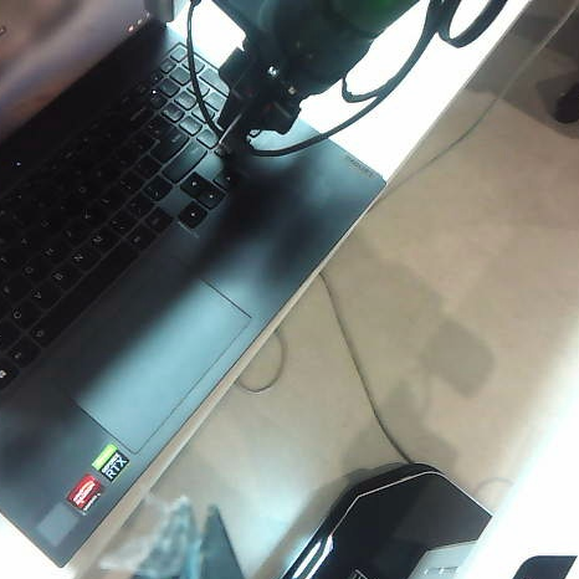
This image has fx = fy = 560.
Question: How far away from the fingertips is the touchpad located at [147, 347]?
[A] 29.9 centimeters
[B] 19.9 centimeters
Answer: [A]

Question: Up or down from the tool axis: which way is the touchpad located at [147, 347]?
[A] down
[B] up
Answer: [A]

